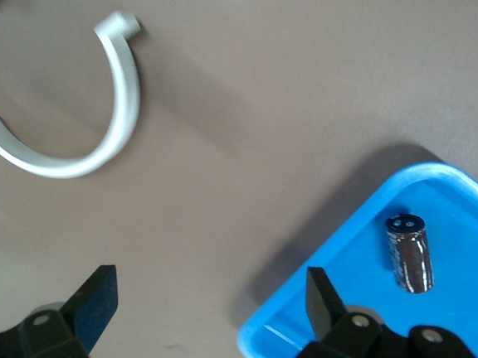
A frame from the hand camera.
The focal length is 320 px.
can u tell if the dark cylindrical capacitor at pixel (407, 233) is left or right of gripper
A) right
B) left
A
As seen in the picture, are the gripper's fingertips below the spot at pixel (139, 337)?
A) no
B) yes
A
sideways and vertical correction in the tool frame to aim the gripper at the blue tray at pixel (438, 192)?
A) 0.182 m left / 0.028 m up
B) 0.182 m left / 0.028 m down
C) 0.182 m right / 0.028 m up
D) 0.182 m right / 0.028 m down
C
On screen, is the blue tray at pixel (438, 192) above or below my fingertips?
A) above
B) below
A
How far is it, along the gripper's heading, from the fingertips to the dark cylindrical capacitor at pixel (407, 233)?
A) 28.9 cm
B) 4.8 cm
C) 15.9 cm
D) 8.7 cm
D
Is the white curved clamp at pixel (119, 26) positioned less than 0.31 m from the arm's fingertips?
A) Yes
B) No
A
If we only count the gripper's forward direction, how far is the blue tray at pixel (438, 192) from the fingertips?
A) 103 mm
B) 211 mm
A
